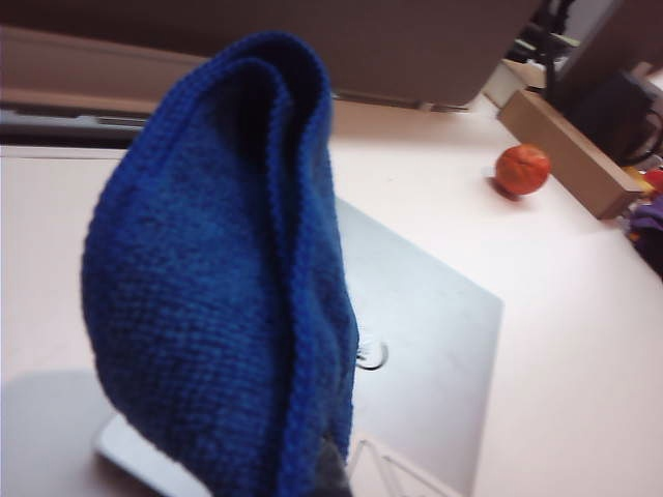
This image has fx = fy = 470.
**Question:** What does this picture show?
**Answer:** A blue cloth is held up close to the camera above a pale surface, with a flat silvery-grey panel beneath it and a round orange-red object farther back.

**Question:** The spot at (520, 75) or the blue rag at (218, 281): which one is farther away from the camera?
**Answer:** spot at (520, 75)

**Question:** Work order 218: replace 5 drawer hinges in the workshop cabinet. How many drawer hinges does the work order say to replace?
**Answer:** It says to replace 5 drawer hinges.

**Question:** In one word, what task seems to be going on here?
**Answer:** Wiping

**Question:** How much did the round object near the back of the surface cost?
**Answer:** The photo can't show what it cost.

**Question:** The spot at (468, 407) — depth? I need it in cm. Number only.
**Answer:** 38.8

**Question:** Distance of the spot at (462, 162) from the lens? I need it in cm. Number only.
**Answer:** 76.3

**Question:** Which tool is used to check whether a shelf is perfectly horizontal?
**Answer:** A spirit level

